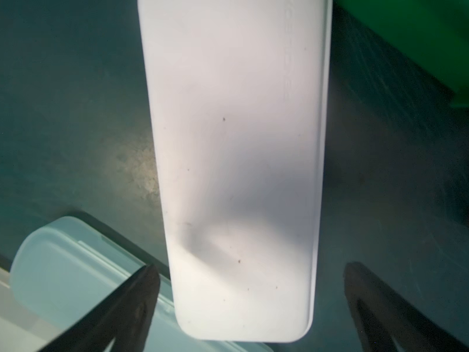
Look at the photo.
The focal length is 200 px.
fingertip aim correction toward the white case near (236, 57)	1 centimetre left, then 9 centimetres up.
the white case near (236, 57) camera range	9 centimetres.
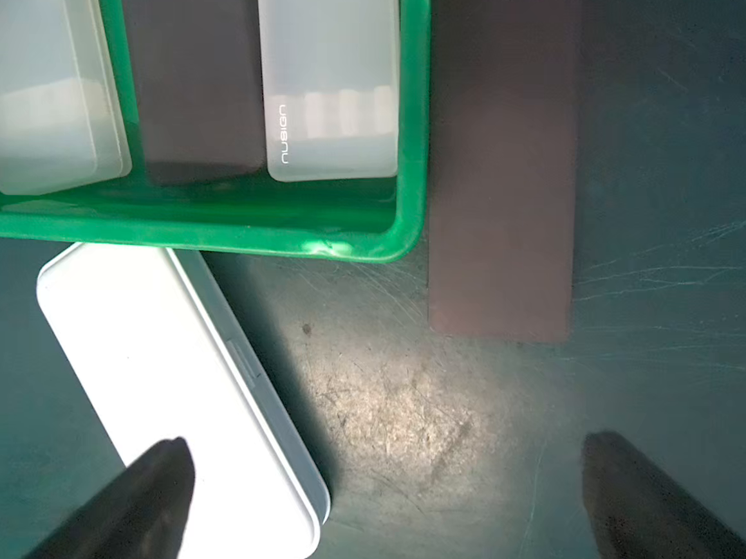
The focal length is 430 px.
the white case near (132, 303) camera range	24 centimetres.
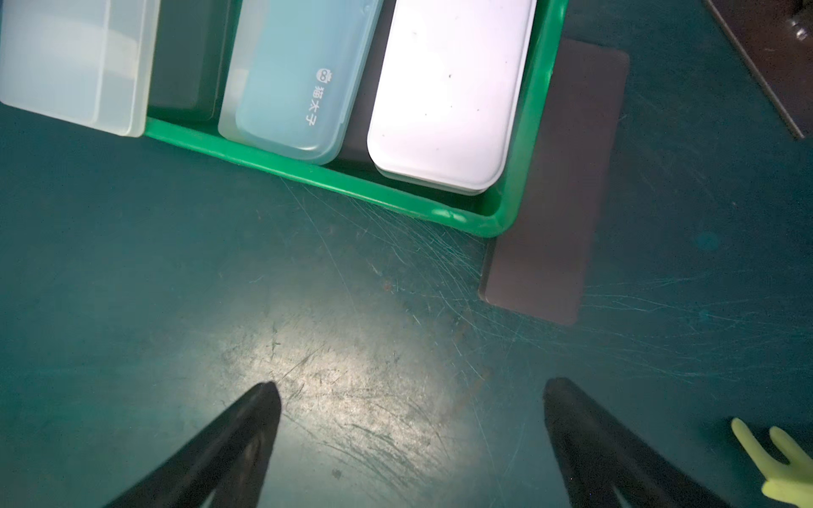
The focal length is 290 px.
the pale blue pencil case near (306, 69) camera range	20 centimetres.
